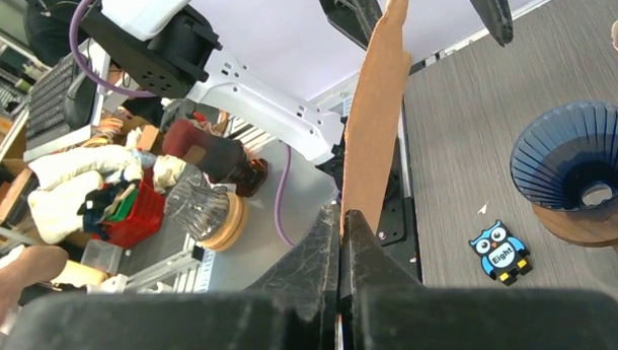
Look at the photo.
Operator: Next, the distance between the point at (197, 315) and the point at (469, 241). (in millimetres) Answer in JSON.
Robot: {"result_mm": 545}
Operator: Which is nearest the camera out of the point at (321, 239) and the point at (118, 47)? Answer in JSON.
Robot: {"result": "point at (321, 239)"}
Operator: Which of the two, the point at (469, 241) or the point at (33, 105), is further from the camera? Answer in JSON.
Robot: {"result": "point at (33, 105)"}
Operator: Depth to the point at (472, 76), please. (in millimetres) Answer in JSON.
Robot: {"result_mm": 687}
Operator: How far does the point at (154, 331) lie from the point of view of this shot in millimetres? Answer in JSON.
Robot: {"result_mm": 33}
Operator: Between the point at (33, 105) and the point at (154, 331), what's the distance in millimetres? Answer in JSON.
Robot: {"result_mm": 1069}
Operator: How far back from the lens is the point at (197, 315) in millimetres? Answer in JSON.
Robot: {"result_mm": 34}
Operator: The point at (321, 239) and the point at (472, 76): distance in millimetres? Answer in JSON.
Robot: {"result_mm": 660}
